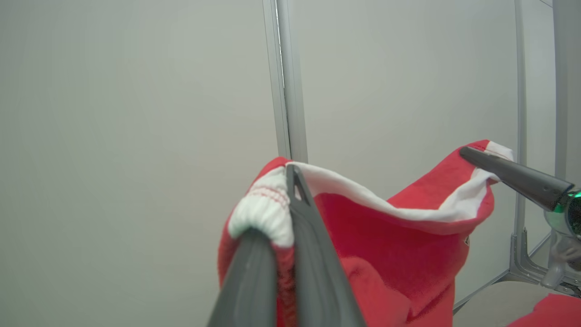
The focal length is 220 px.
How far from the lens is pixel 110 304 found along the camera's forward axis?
0.361 m

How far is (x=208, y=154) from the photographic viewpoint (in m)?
0.410

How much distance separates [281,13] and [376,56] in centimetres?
25.2

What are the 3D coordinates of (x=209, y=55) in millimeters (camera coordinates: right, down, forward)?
(-146, -183, 400)

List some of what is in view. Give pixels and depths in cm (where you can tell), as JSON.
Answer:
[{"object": "red garment", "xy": [399, 235]}, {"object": "metal frame post", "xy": [286, 82], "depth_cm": 46.5}]

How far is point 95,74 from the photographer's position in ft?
1.099

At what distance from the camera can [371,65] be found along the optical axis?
1.777ft

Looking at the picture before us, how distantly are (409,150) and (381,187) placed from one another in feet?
0.451

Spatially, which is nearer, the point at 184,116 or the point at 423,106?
the point at 184,116

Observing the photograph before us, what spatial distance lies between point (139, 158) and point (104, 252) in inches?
6.49

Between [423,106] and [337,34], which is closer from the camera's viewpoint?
[337,34]

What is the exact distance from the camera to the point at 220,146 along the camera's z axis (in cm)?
41.8

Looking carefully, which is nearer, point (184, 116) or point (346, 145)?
point (184, 116)

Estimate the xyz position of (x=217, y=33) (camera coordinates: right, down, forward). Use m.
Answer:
(-0.133, -0.224, 0.403)

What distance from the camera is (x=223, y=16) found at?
405 mm

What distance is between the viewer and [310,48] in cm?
48.1

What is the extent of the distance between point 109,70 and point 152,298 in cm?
39.6

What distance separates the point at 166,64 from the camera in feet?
1.226
